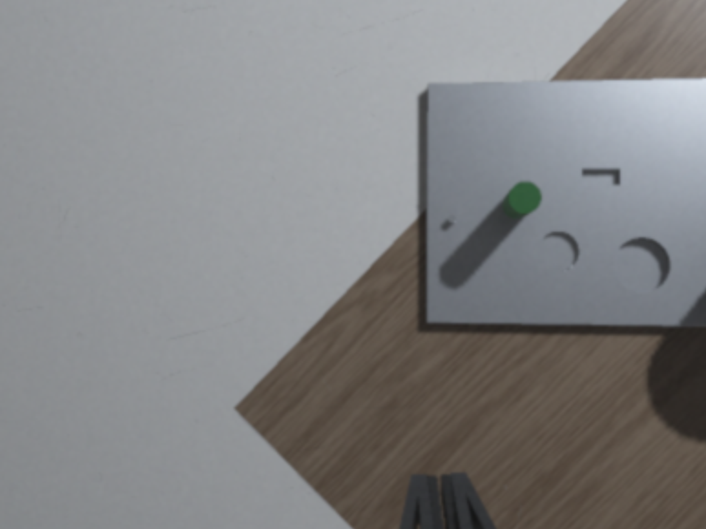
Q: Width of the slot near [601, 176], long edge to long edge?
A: 0.010 m
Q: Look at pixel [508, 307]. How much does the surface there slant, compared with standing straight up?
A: 90°
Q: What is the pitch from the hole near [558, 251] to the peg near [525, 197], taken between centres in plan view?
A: 0.041 m
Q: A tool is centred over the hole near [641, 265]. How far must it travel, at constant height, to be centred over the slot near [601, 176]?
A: 0.063 m
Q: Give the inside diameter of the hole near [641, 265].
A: 0.036 m
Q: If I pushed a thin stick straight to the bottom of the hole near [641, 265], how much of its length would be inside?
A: 0.008 m
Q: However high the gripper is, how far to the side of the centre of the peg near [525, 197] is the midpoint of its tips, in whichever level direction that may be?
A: 0.094 m
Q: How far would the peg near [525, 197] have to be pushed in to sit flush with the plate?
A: 0.059 m
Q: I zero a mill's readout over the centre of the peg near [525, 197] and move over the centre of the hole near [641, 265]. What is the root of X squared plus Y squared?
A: 0.089 m
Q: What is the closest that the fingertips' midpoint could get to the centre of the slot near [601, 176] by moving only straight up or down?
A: 0.141 m
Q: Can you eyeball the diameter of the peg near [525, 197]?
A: 0.019 m
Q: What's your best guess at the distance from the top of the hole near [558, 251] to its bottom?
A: 0.005 m
